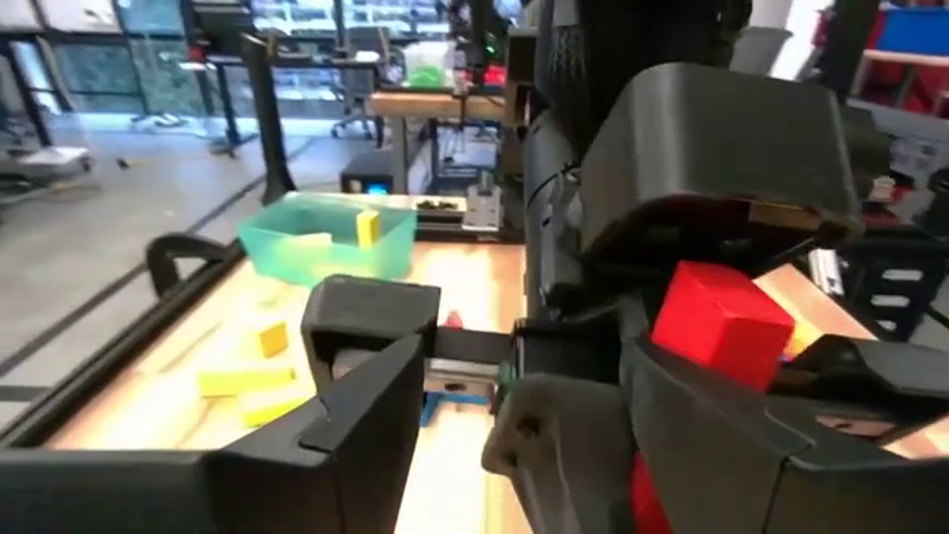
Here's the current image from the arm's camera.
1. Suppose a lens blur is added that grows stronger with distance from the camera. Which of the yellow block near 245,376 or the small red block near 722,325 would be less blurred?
the small red block
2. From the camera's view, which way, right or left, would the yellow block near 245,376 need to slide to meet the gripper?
right
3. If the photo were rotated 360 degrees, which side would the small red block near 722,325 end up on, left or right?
right
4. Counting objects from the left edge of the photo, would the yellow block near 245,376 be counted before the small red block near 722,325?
yes
